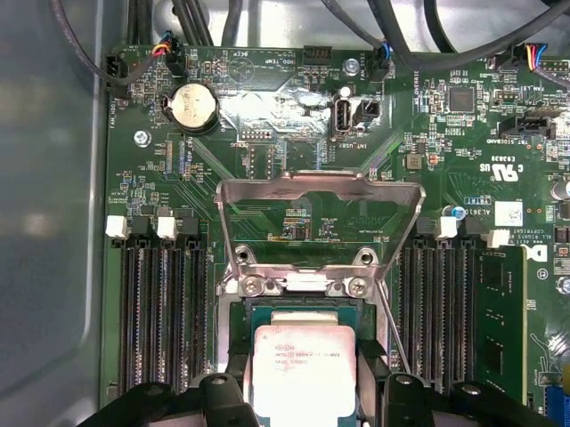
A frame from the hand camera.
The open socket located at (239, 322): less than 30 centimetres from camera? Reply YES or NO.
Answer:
YES
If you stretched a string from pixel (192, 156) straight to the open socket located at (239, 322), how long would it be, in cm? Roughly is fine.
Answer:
about 8 centimetres
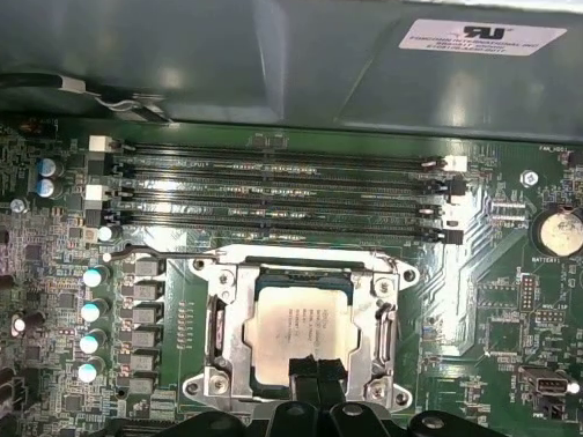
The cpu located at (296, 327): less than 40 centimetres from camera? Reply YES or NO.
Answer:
YES
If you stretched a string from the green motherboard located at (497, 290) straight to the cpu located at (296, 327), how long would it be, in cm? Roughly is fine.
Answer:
about 9 centimetres
